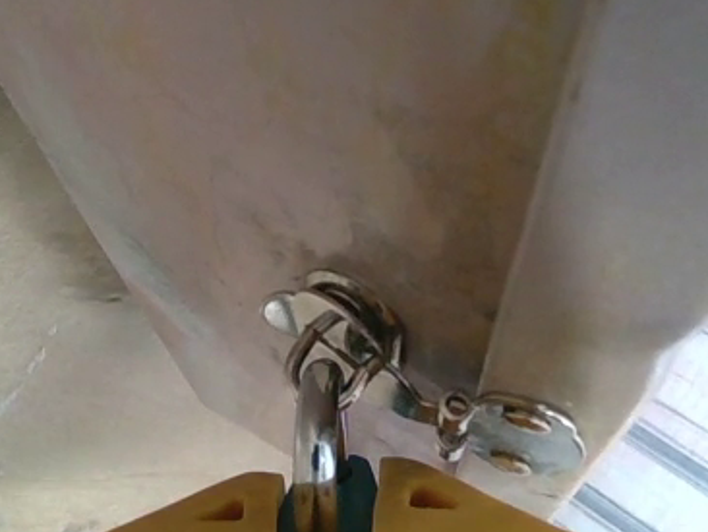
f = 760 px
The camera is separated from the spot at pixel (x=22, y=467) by 0.191m.
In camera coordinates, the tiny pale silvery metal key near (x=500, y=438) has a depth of 0.092m.
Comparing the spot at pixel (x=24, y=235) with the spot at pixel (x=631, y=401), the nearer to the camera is the spot at pixel (x=631, y=401).
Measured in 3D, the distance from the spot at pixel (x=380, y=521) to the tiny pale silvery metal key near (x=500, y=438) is 0.022m.
